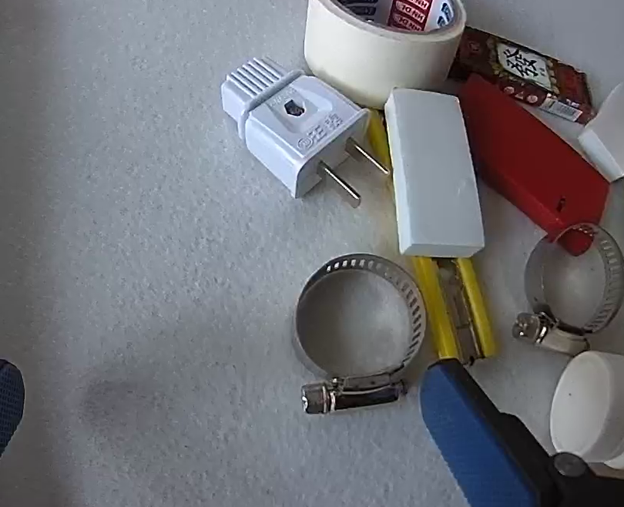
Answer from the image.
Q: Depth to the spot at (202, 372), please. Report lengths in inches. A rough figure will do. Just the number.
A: 5
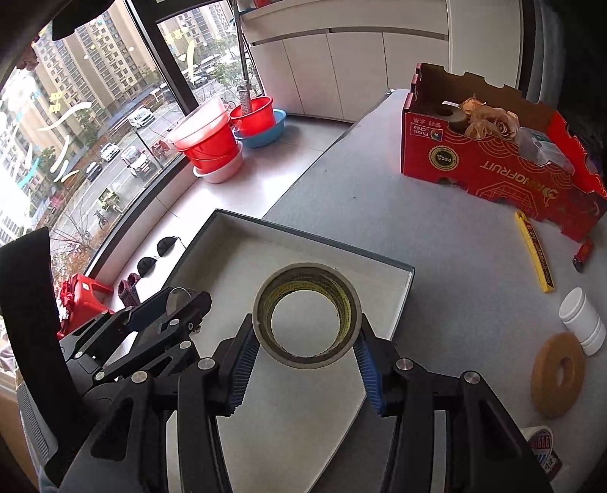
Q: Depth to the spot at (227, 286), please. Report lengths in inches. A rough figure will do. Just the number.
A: 9
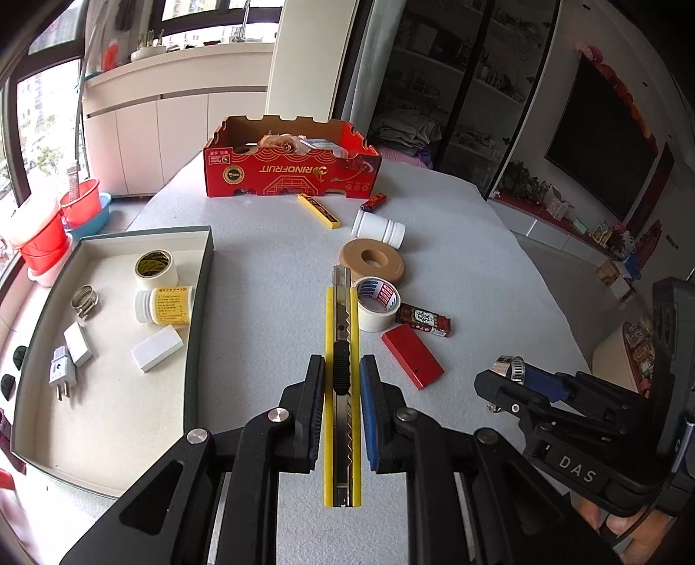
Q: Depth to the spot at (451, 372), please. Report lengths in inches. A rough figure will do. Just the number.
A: 10
